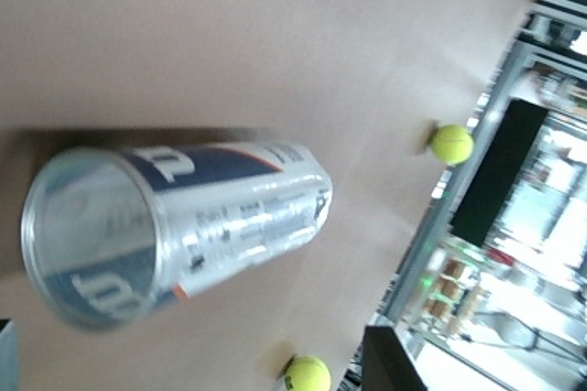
Which horizontal and vertical shift centers the end effector on the can @ (136, 230)?
Left: 2.6 cm, then up: 1.7 cm.
How far should I advance the hand so its fingertips are level with the can @ (136, 230)?
Roughly 7.4 cm.
